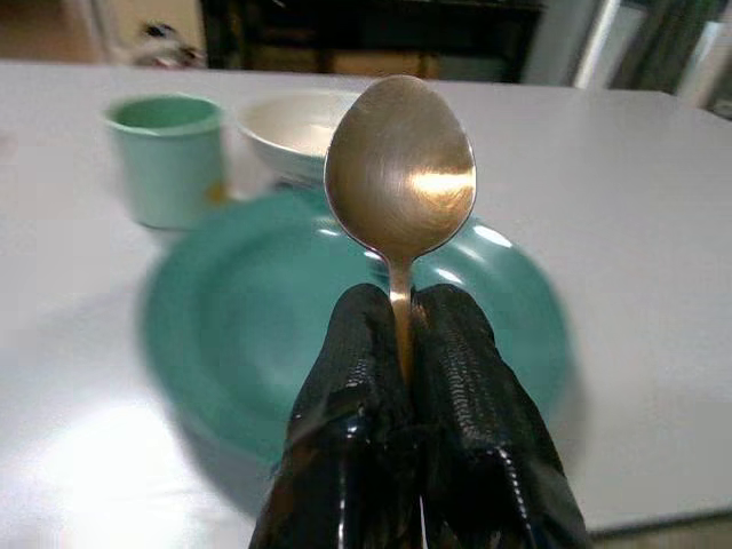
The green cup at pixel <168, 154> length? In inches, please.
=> Approx. 4.1 in
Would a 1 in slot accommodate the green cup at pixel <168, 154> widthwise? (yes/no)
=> No
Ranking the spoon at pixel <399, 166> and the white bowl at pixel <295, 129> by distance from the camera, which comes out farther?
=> The white bowl
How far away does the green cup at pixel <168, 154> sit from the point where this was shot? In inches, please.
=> Approx. 11.9 in
